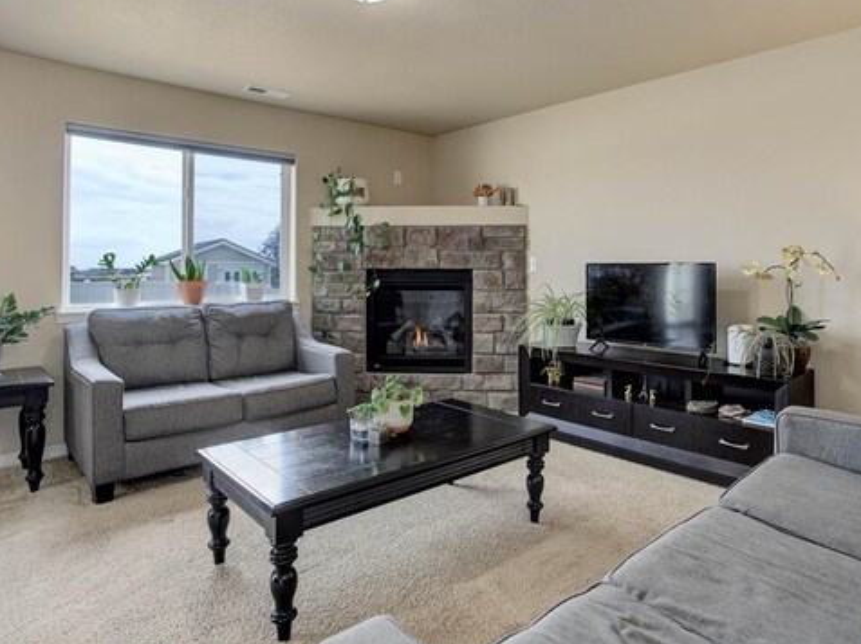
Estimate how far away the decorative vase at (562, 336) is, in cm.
395.9
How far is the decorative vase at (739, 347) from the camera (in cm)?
320.9
